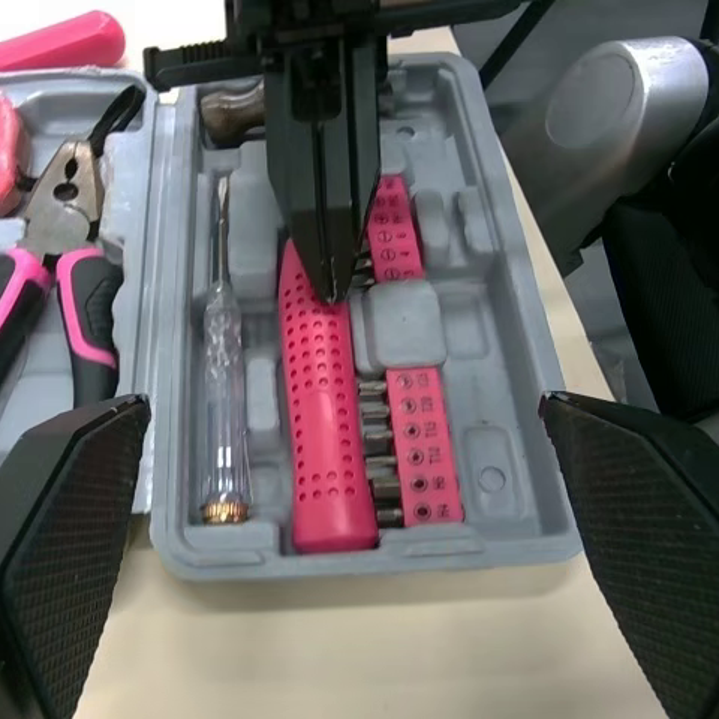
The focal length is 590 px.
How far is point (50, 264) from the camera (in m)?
0.204
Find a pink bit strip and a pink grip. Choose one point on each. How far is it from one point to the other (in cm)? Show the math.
Pink bit strip: at (90, 352), depth ~ 18.2 cm
Pink grip: at (334, 516), depth ~ 15.1 cm
Difference across the image ~ 8.5 cm
Depth difference = 18.2 - 15.1 = 3.1 cm
Total distance = sqrt(difference across the image**2 + depth difference**2) = sqrt(8.5**2 + 3.1**2) = 9.0 cm
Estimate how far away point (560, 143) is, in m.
0.362
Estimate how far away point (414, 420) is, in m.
0.168
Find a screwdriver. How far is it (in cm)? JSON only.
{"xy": [223, 502], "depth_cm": 16.1}
